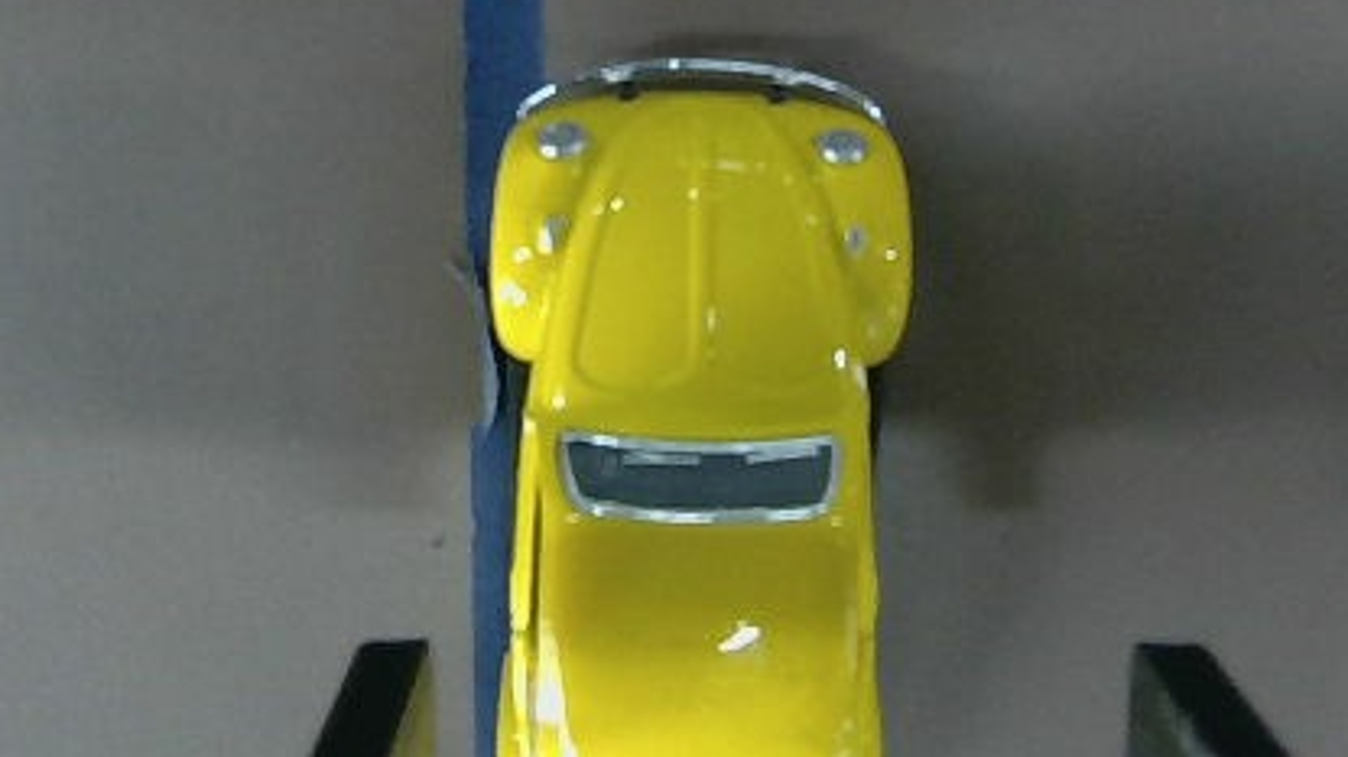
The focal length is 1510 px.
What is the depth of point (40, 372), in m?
0.19
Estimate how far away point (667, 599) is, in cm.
15.9
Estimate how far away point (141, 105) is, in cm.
18.7
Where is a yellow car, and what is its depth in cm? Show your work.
Position in the image: (703, 212)
Opposite edges: (518, 500), (872, 500)
Size in the image = 872 - 518 = 354 px
True size: about 4.0 cm
Distance from the camera = focal length * true size / size in the image = 1510 * 4.0 / 354 = 17.1 cm
